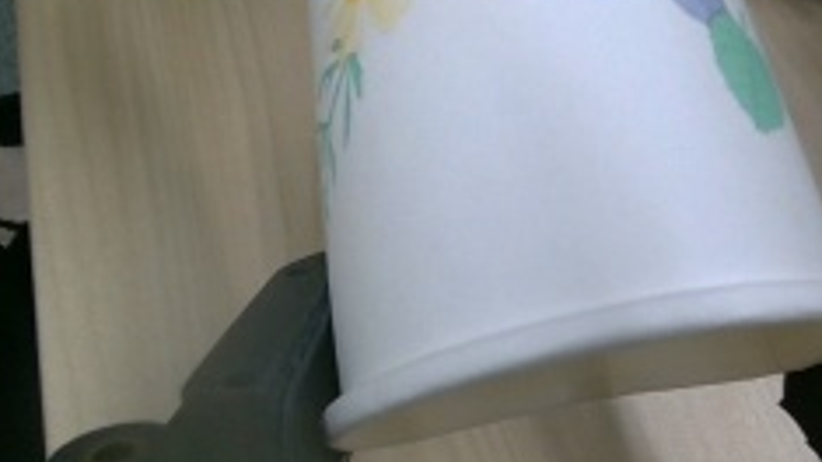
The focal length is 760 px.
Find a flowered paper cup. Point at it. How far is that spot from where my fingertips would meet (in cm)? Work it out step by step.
Where the fingertips would meet: at (573, 299), depth ≈ 11.2 cm
Flowered paper cup: at (582, 246), depth ≈ 5.9 cm
Ahead = object depth - fingertip depth = 5.9 - 11.2 = -5.3 cm
Right of the fingertips ≈ -0.3 cm
Down from the fingertips ≈ -0.7 cm
Straight-line distance = sqrt(ahead^2 + right^2 + down^2) = sqrt((-5.3)^2 + (-0.3)^2 + (-0.7)^2) = 5.4 cm
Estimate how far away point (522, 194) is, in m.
0.061
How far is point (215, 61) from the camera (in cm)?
20.0
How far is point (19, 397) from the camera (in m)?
0.235
